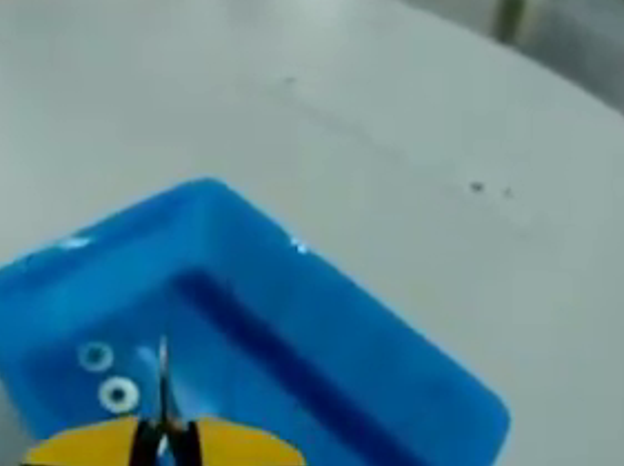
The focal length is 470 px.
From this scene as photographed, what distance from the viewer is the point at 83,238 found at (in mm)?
169

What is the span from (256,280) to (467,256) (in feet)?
0.545

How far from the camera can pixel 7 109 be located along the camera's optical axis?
0.306 m

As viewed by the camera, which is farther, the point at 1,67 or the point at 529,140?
the point at 529,140

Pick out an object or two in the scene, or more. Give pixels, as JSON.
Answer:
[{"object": "tweezers", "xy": [165, 378]}]

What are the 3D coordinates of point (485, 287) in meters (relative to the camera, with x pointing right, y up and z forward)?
(0.115, -0.036, 0.292)

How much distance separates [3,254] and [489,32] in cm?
244.6

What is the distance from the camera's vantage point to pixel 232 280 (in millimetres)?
218

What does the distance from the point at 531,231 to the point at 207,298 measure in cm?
26.9

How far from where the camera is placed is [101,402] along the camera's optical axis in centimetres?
17.0

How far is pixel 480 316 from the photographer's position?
27.3 cm

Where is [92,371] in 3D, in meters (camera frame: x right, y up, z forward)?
(-0.090, -0.062, 0.179)

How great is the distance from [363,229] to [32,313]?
0.205 meters

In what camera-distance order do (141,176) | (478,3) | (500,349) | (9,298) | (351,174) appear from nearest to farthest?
(9,298) → (500,349) → (141,176) → (351,174) → (478,3)

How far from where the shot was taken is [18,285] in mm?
148

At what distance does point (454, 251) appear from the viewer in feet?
1.018

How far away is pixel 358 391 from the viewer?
19.4cm

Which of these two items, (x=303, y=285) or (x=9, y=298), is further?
(x=303, y=285)
